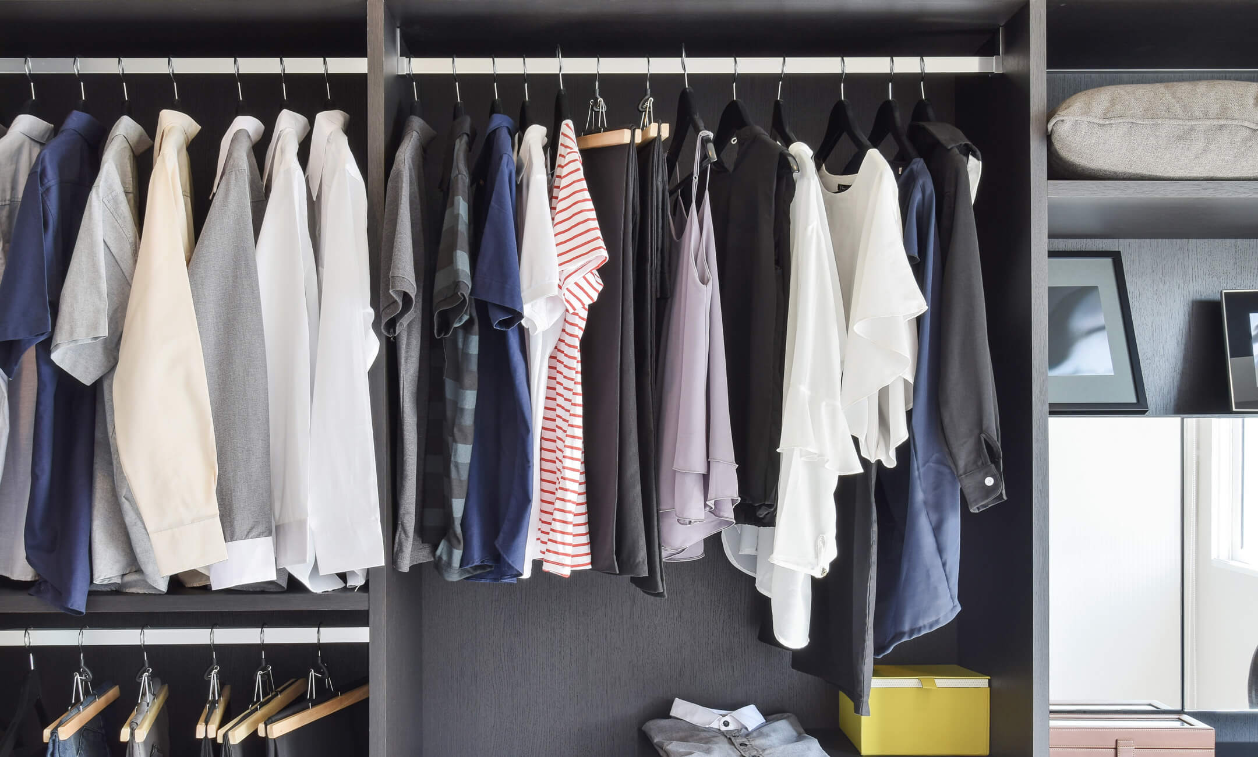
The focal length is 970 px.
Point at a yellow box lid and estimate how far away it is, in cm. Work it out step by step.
Location: (927, 676)
Edge pixels: (873, 675), (989, 678)
Size in pixels = sqrt((989 - 873)**2 + (678 - 675)**2) = 116 px
True size ~ 20.6 cm
Depth = focal length * true size / size in pixels = 970 * 20.6 / 116 = 172.3 cm
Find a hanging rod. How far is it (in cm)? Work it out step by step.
Location: (720, 63)
Edge pixels: (403, 71), (999, 63)
Size in pixels = sqrt((999 - 403)**2 + (71 - 63)**2) = 596 px
True size ~ 97.0 cm
Depth = focal length * true size / size in pixels = 970 * 97.0 / 596 = 157.9 cm
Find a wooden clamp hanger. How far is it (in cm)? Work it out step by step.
Location: (145, 698)
Edge pixels: (137, 742), (146, 626)
Size in pixels = sqrt((146 - 137)**2 + (742 - 626)**2) = 116 px
True size ~ 17.7 cm
Depth = focal length * true size / size in pixels = 970 * 17.7 / 116 = 148.0 cm
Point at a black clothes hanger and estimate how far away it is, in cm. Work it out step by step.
Location: (686, 123)
Edge pixels: (670, 175), (685, 45)
Size in pixels = sqrt((685 - 670)**2 + (175 - 45)**2) = 131 px
True size ~ 21.4 cm
Depth = focal length * true size / size in pixels = 970 * 21.4 / 131 = 158.5 cm
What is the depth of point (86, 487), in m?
1.386
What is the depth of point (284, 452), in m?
1.405
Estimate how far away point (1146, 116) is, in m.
1.517
